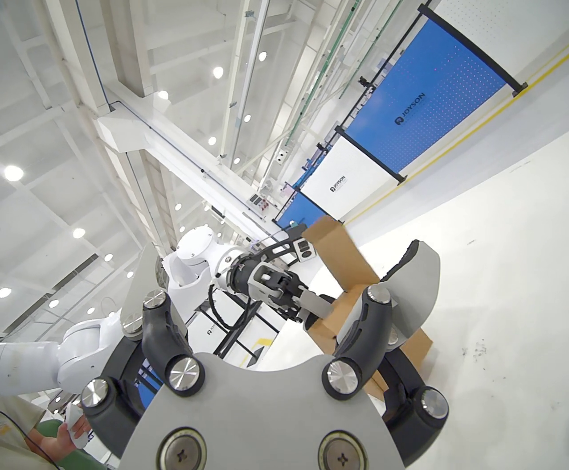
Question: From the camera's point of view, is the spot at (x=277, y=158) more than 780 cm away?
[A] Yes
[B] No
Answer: [B]

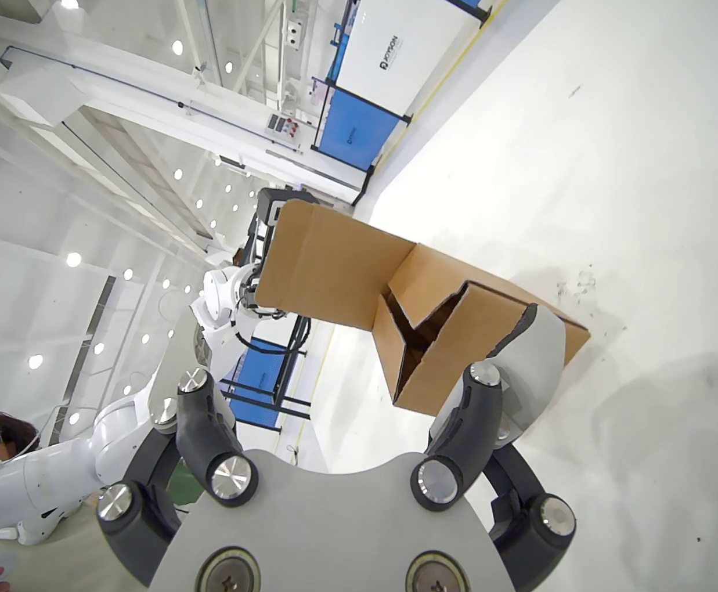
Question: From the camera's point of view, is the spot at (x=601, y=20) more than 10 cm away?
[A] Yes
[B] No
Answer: [A]

